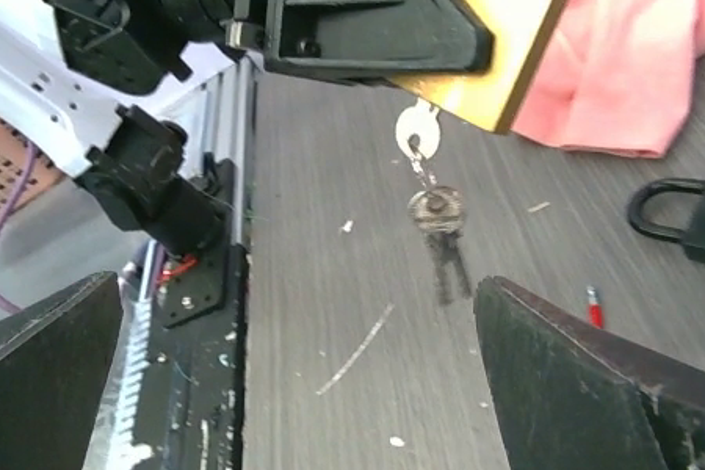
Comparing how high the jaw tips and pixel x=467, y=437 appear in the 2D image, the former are higher.
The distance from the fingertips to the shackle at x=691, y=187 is 30 cm.
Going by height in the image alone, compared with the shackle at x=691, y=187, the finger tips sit lower.
